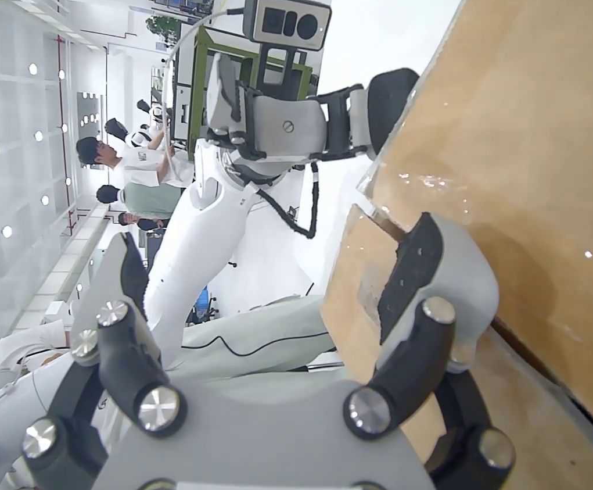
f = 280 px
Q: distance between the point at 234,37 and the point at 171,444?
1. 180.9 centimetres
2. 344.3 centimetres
1.
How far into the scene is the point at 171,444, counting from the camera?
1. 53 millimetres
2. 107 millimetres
1.
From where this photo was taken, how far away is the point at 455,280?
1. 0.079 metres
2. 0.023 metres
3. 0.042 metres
1.
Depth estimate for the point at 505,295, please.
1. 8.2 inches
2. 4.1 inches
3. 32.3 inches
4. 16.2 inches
2.
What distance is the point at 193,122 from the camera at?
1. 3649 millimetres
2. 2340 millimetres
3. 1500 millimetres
3.
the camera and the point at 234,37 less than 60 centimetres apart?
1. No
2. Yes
1.
